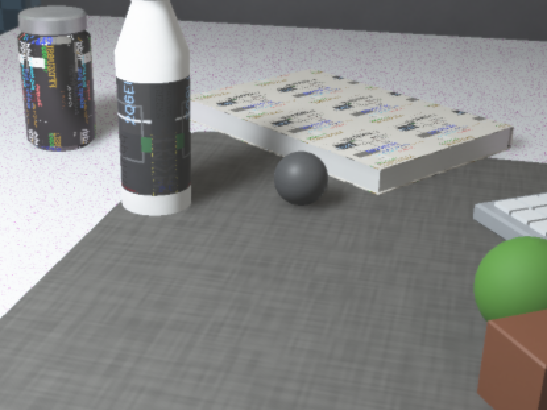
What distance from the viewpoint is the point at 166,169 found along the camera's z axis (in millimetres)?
624

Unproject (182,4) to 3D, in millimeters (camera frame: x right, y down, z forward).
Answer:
(-128, -282, 1259)

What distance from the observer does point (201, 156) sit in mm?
752

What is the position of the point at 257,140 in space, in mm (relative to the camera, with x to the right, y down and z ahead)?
(-14, -56, 776)

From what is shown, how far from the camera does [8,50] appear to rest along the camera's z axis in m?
1.085

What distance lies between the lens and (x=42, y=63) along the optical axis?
0.719 m

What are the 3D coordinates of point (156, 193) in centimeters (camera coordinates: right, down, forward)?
(-8.3, -0.8, 62.8)

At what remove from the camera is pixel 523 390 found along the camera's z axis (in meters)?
0.406

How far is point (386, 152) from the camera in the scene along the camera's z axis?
0.709 m

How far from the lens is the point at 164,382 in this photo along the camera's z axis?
17.44 inches

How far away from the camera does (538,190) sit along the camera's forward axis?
2.292 feet

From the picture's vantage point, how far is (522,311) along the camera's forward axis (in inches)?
18.22
